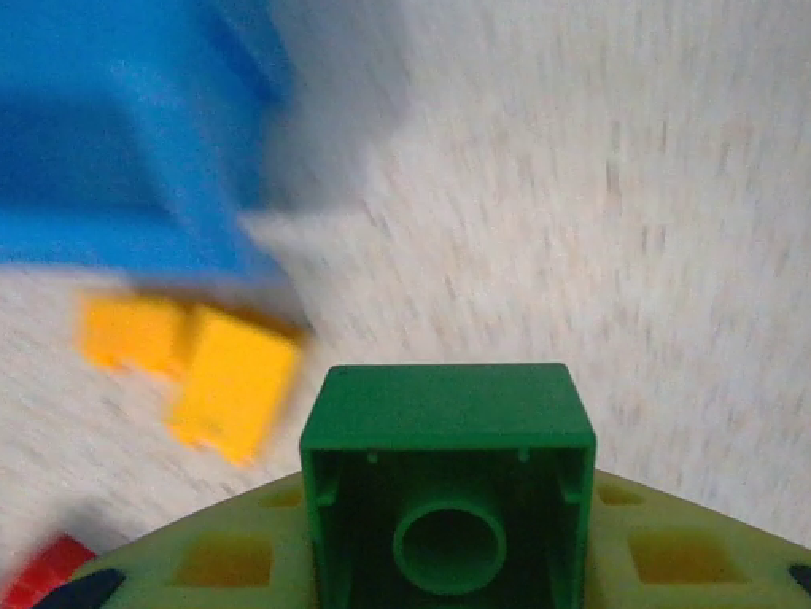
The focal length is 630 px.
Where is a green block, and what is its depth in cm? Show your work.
Location: (449, 471)
Endpoints: (307, 504), (589, 504)
Size in the image = 589 - 307 = 282 px
Physical size ~ 3.0 cm
Depth = focal length * physical size / size in the image = 630 * 3.0 / 282 = 6.7 cm
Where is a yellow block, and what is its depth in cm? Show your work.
Location: (244, 363)
Endpoints: (215, 447), (251, 321)
Size in the image = sqrt((251 - 215)**2 + (447 - 321)**2) = 131 px
Physical size ~ 4.0 cm
Depth = focal length * physical size / size in the image = 630 * 4.0 / 131 = 19.2 cm
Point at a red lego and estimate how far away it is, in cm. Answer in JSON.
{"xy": [53, 565], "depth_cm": 21.2}
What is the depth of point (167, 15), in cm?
10.8
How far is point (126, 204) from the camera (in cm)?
21.5
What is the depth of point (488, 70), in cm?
22.3
